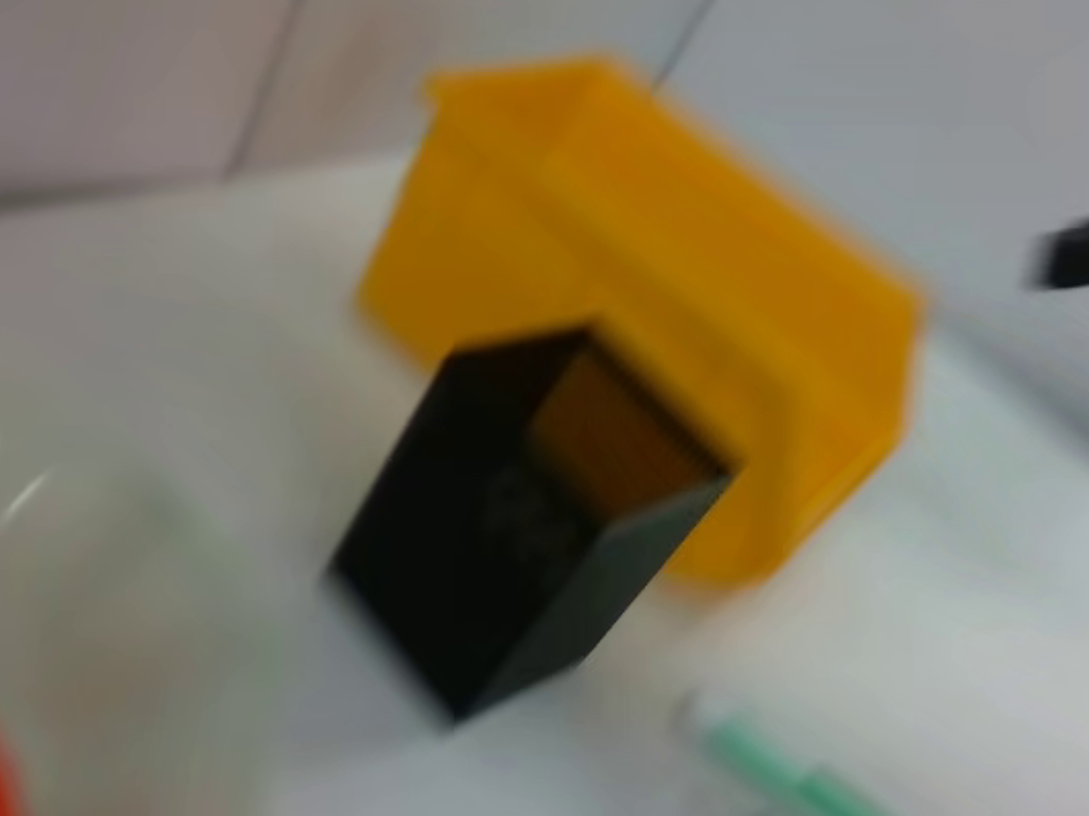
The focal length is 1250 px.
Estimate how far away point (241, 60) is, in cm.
53.7
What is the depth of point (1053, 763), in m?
0.519
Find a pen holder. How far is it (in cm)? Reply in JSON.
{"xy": [520, 518], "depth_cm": 36.0}
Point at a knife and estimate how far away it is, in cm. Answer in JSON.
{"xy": [829, 804], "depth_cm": 43.6}
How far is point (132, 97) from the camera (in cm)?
50.1
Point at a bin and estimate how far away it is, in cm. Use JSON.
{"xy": [685, 231], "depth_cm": 58.1}
